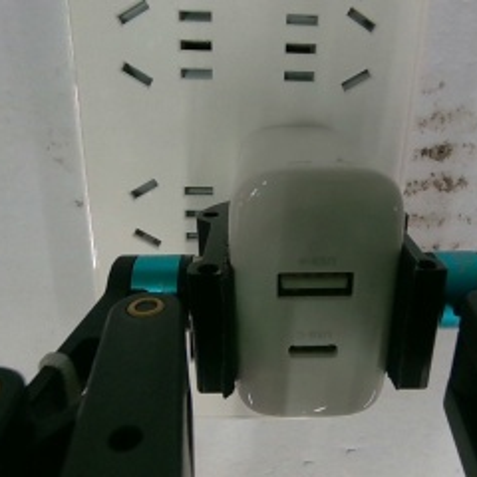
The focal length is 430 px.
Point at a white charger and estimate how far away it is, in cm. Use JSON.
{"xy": [317, 207], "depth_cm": 8.1}
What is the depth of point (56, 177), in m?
0.142
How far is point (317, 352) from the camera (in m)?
0.091
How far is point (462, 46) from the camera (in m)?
0.134
